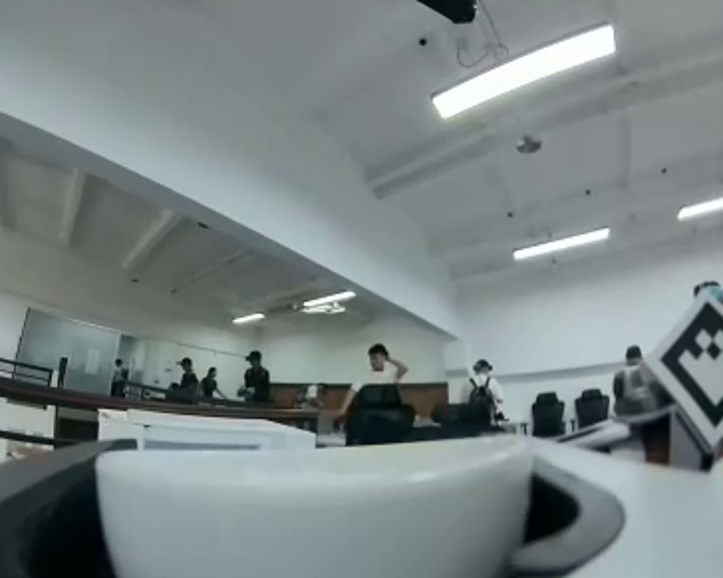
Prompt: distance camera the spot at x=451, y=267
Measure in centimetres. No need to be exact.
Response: 530 centimetres

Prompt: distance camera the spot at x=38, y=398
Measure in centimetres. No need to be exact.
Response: 67 centimetres

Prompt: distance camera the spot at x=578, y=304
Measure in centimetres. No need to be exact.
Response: 440 centimetres

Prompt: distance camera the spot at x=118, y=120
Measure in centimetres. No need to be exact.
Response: 117 centimetres

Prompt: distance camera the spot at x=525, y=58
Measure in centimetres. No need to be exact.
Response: 145 centimetres

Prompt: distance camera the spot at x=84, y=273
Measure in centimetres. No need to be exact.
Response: 421 centimetres

